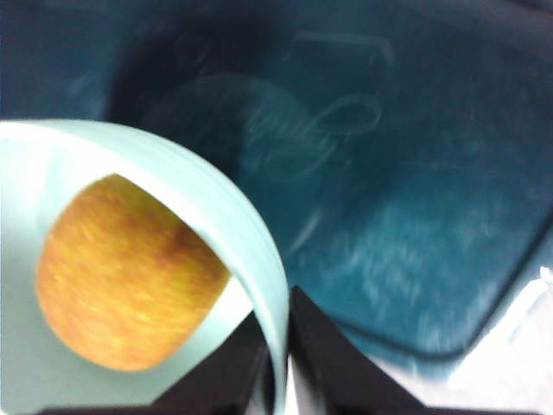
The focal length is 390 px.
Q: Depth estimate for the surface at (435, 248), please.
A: 6.5 inches.
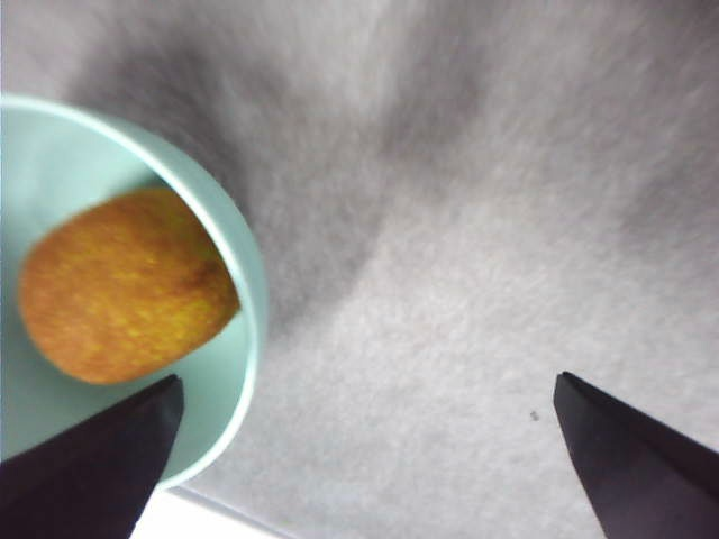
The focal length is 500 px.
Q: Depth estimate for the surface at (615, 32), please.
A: 5.9 inches.
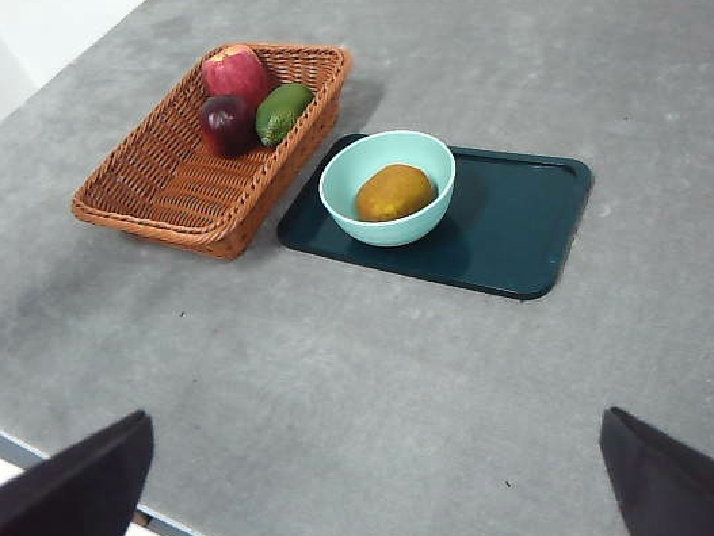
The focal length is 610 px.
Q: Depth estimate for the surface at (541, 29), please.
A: 28.4 inches.
